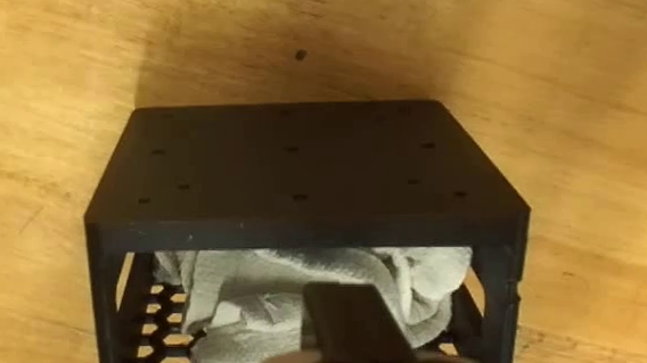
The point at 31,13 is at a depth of 0.353 m.
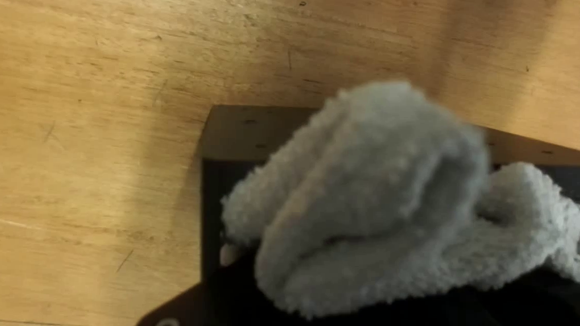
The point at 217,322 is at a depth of 0.087 m.
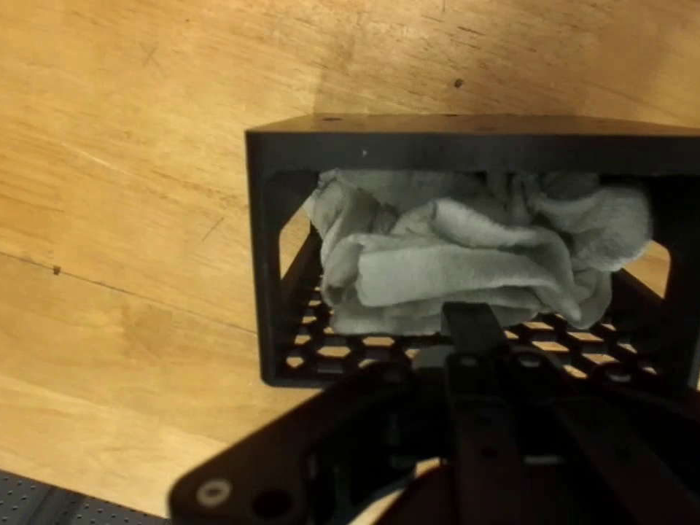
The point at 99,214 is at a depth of 0.297 m.
